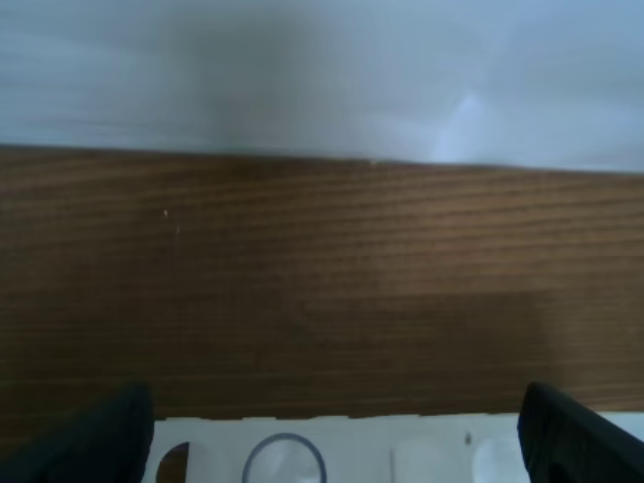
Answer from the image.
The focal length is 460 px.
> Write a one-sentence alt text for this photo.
A close view of a dark brown wood-grain surface with a pale, glossy area along the top and a white object with a ring on it at the bottom between two dark gripper fingers.
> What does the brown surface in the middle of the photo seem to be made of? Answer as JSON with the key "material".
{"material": "wood or wood-look laminate"}
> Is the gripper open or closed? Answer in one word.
Open
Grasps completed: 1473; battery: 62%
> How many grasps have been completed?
1473 grasps have been completed.
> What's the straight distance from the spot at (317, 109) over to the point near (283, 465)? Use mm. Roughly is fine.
168 mm.
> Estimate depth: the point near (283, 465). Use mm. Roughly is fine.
203 mm.
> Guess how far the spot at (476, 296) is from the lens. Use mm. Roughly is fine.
244 mm.
